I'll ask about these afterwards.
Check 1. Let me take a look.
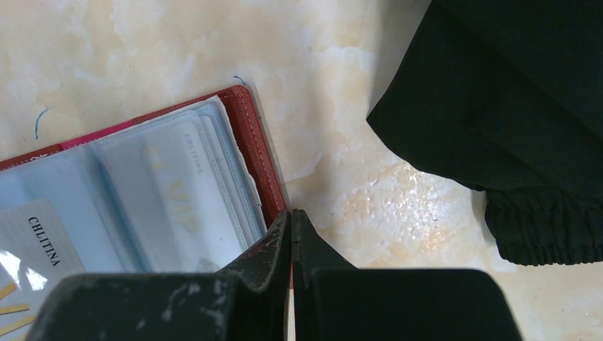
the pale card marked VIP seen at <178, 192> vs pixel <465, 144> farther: the pale card marked VIP seen at <178, 192>
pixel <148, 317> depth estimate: 30 mm
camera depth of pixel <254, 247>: 97 mm
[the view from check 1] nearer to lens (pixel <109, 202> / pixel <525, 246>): pixel <525, 246>
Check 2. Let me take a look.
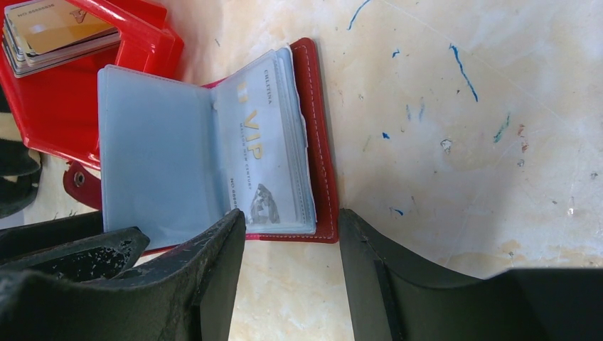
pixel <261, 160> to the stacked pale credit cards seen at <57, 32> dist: 190 mm
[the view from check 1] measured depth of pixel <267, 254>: 90 mm
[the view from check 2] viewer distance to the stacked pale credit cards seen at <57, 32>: 221 mm
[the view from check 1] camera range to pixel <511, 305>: 154 mm
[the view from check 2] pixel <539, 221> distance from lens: 107 mm
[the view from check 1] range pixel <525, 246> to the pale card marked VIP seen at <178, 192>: 153 mm
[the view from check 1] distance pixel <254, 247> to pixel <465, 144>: 85 mm
